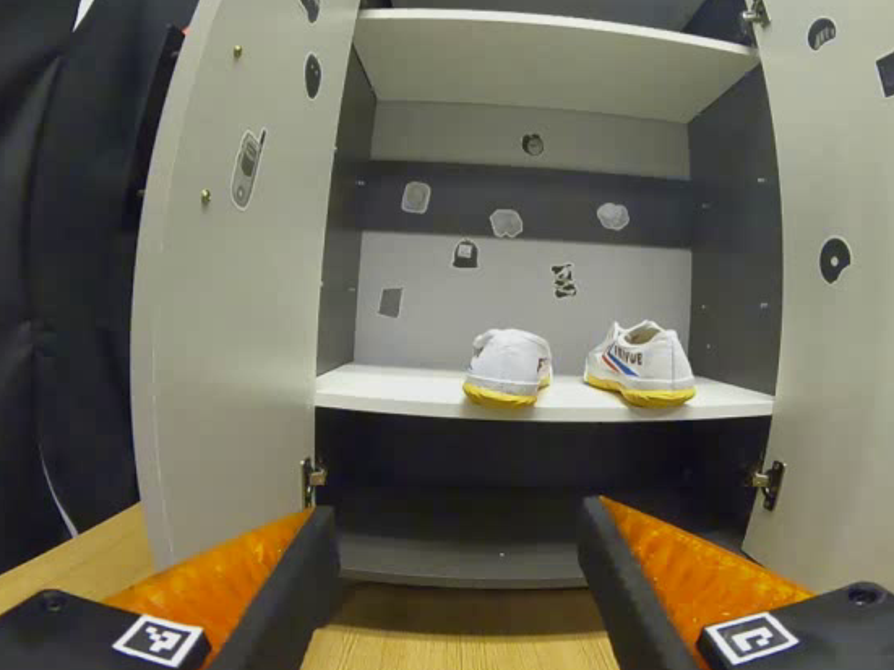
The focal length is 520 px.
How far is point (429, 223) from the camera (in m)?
0.745
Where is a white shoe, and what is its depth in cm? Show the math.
Location: (513, 357)
Edges: (468, 368), (550, 368)
Size in the image = 550 − 468 = 82 px
True size ≈ 7.3 cm
Depth = focal length × true size ÷ size in the image = 520 × 7.3 ÷ 82 = 46.3 cm
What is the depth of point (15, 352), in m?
0.719
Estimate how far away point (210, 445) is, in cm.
25.8
